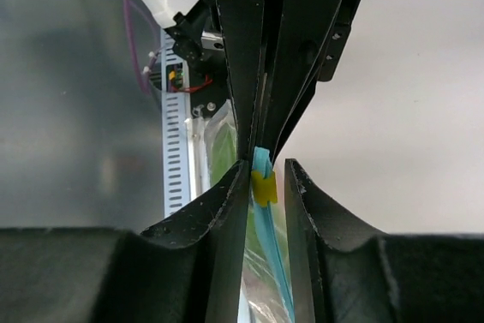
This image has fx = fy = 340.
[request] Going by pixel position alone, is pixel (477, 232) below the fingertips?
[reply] yes
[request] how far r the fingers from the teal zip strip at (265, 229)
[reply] 3.1 centimetres
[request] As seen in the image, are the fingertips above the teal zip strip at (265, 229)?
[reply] yes
